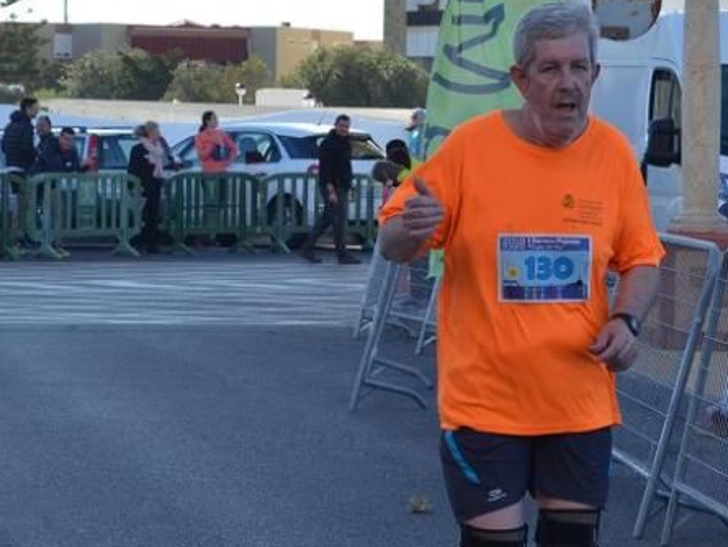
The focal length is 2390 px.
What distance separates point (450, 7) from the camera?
14.3 metres

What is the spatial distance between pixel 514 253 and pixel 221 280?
19.0 metres

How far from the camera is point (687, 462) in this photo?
9.51 metres

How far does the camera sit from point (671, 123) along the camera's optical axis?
688 inches

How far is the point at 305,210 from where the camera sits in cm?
3106

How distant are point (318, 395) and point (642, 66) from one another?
262 inches

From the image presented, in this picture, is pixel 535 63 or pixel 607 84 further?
pixel 607 84

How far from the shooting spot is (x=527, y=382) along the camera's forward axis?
242 inches

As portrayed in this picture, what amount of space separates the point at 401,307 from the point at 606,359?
9.32 metres

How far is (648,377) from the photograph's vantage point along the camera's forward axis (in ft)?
32.8

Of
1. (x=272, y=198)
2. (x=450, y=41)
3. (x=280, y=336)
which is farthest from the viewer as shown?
(x=272, y=198)

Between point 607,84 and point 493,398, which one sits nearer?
point 493,398

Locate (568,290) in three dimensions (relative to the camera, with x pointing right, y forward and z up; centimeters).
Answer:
(53, 619, -4)

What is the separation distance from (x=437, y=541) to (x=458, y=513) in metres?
3.33

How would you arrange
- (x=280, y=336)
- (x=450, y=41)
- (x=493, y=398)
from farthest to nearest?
(x=280, y=336)
(x=450, y=41)
(x=493, y=398)

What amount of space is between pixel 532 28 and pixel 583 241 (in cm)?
58

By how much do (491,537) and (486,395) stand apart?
37 cm

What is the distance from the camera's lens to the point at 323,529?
9.73 m

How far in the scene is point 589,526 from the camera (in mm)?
6206

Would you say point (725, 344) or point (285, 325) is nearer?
point (725, 344)

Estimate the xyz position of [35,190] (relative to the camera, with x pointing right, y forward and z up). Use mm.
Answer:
(-3980, 29084, 1003)

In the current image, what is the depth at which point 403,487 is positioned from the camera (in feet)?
35.9

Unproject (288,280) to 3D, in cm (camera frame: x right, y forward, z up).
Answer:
(-79, 2525, -8)
